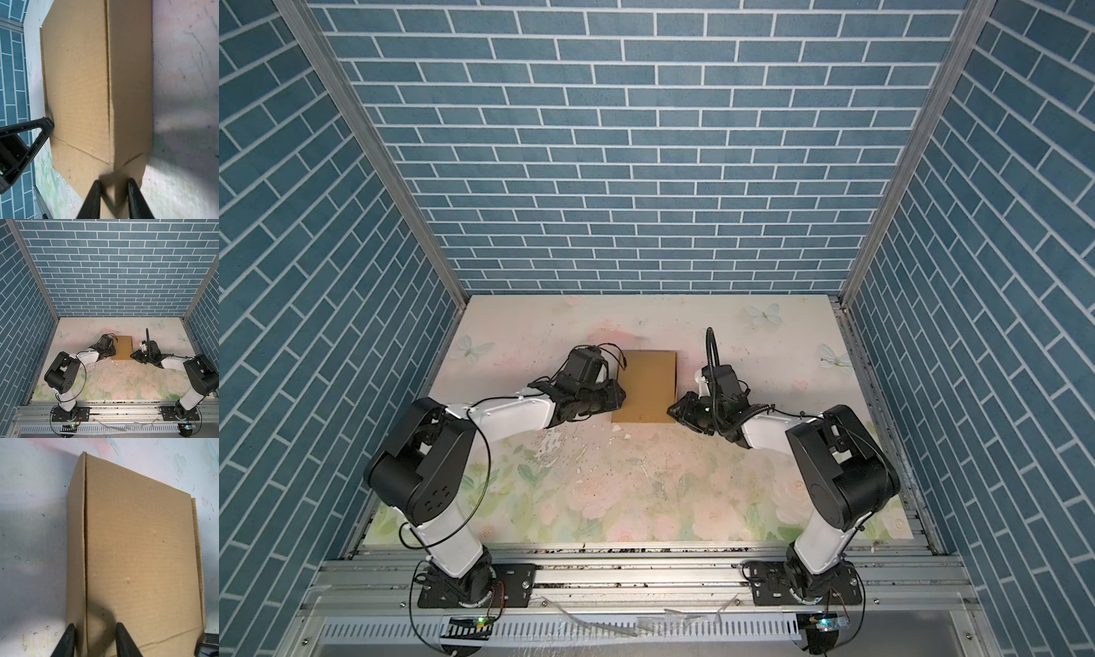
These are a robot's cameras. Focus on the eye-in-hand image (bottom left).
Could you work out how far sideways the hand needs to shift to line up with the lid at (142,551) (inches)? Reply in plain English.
The off-center distance of the lid at (142,551) from the gripper centerline is 1.8 inches right.

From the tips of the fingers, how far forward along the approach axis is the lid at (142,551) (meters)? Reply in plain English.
For the fingertips to be even with the lid at (142,551), the arm must advance 0.044 meters.

